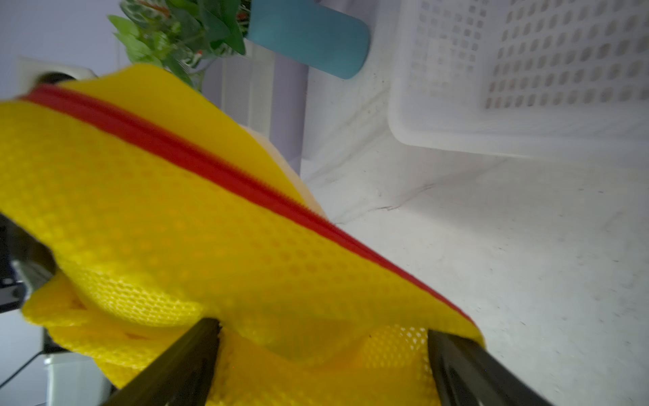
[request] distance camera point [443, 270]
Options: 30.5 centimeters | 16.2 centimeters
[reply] 30.5 centimeters
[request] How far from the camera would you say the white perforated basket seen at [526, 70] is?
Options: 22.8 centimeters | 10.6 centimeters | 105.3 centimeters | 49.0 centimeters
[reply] 22.8 centimeters
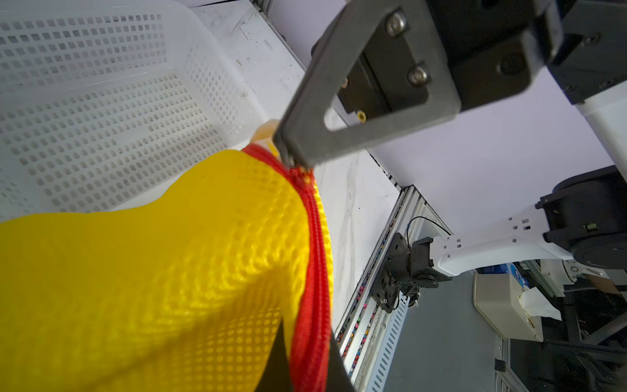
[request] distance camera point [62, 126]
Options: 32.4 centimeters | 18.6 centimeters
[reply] 32.4 centimeters
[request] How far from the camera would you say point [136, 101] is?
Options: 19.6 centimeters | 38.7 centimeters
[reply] 38.7 centimeters
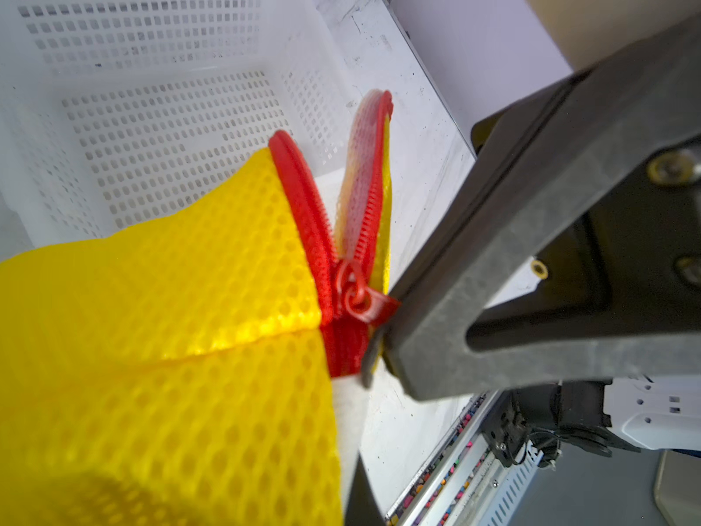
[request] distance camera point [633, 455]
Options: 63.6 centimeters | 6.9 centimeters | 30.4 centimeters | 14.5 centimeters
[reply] 63.6 centimeters
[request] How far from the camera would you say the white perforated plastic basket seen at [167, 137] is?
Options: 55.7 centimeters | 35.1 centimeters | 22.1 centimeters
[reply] 35.1 centimeters
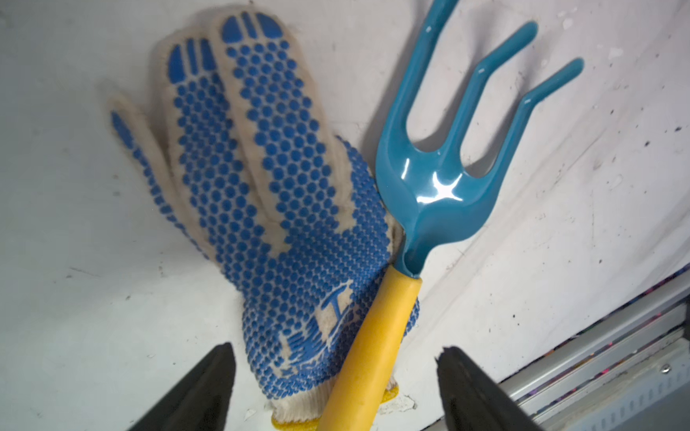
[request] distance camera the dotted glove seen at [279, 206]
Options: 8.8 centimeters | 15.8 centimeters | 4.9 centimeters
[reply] 8.8 centimeters
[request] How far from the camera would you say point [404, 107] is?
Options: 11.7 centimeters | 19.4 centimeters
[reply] 11.7 centimeters
